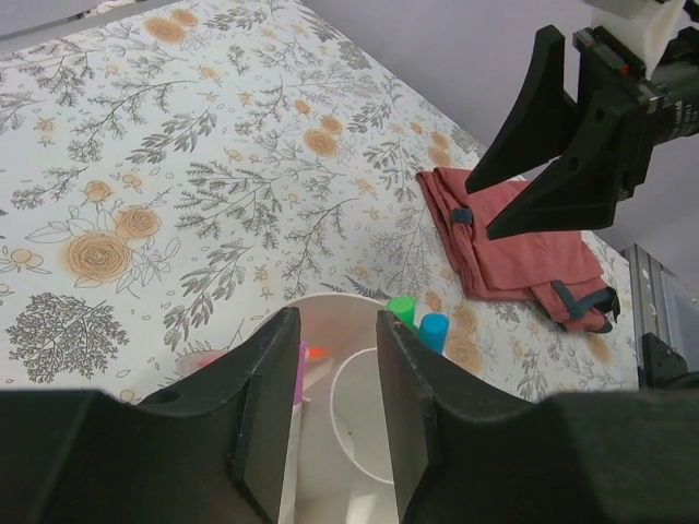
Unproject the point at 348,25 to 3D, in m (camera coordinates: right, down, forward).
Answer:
(0.012, -0.369, 0.652)

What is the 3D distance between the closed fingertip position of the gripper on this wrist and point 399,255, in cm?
28.9

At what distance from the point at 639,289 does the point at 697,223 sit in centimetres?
13.7

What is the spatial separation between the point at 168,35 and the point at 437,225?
35.4 centimetres

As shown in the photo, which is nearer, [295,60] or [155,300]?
[155,300]

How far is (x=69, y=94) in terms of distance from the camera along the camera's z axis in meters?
0.352

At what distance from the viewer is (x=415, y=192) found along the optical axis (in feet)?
1.640

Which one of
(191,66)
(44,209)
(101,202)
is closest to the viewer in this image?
(44,209)

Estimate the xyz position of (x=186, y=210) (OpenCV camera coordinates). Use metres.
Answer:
(-0.125, -0.045, 0.346)

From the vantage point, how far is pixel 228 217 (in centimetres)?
36.1

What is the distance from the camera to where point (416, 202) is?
1.609ft

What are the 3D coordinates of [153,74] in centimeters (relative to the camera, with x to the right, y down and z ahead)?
(-18.0, -18.4, 40.8)

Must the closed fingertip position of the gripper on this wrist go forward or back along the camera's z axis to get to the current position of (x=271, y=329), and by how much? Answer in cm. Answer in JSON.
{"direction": "back", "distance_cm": 2.8}

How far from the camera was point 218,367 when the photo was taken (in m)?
0.092

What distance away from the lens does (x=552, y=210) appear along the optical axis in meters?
0.286

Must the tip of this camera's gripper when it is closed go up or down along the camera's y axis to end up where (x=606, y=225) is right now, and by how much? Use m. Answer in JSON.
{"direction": "up", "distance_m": 0.045}

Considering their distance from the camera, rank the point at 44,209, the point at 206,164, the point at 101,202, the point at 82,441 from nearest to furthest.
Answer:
the point at 82,441 < the point at 44,209 < the point at 101,202 < the point at 206,164

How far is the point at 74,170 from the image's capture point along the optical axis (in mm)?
319

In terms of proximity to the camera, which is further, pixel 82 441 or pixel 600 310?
pixel 600 310

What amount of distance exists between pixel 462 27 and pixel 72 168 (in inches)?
20.99

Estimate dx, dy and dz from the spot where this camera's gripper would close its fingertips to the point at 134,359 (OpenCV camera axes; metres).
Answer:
(-0.129, 0.041, 0.120)

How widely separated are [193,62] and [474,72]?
399 millimetres

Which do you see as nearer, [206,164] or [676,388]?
[206,164]

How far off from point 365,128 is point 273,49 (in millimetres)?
149

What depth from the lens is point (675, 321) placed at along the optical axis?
632 millimetres

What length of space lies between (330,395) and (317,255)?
0.191 m

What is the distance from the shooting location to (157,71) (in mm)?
413
